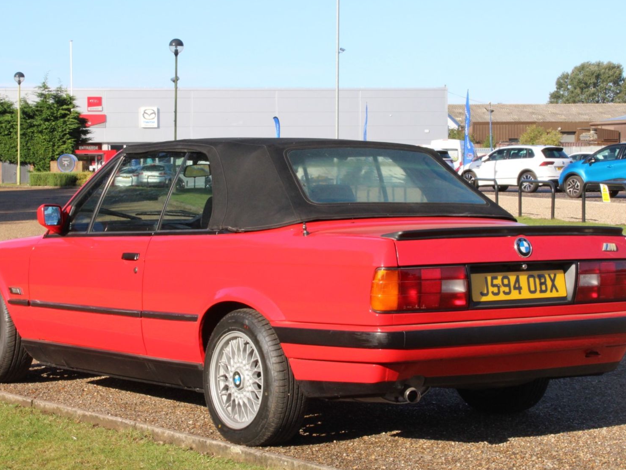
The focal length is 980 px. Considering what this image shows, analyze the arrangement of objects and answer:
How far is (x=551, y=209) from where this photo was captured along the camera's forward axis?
2207cm

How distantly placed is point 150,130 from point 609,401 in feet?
233

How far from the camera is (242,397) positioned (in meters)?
4.84

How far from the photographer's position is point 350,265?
169 inches

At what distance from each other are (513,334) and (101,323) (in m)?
2.47

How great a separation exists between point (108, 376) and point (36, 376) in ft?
2.64

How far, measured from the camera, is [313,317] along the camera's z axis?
14.5ft

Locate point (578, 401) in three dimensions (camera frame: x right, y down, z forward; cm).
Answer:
(161, 101, 592)

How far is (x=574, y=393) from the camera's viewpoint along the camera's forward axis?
242 inches

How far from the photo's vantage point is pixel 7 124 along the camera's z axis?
5564 cm

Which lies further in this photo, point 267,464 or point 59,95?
point 59,95

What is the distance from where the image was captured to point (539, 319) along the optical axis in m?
4.57

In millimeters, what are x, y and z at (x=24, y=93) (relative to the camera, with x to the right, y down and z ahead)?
(-21450, -10519, 72372)

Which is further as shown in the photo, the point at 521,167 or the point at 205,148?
the point at 521,167

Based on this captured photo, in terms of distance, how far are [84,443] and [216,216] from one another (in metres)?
1.32

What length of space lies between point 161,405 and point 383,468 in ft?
6.44

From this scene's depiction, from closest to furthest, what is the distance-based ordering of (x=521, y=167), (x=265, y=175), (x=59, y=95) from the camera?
(x=265, y=175), (x=521, y=167), (x=59, y=95)

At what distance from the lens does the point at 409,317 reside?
4.23 m

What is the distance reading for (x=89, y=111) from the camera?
73328mm

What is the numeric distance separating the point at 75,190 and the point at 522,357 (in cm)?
4181

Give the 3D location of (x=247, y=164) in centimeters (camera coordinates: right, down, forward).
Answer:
(-35, -38, 521)

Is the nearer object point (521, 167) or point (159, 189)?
point (159, 189)

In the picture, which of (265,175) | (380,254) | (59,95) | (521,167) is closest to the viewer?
(380,254)
